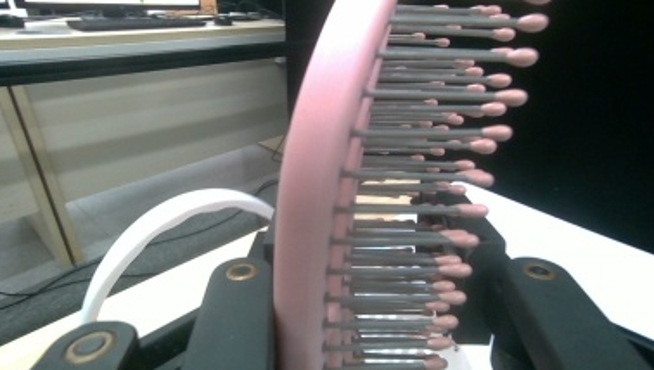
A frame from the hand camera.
Question: Which is the more faraway one, the bristled paddle @ (329, 196) or pixel (623, 251)?
(1) pixel (623, 251)
(2) the bristled paddle @ (329, 196)
Answer: (1)

Question: Pixel (620, 211) vs pixel (326, 256): is the first one nearer the camera?
(1) Yes
(2) No
Answer: (2)

Question: closest to cam between pixel (37, 310) and pixel (294, 305)?
(1) pixel (37, 310)
(2) pixel (294, 305)
Answer: (2)

Question: Find the depth of pixel (78, 151).
(1) 19.7 in
(2) 30.2 in
(3) 46.2 in
(4) 70.7 in
Answer: (3)

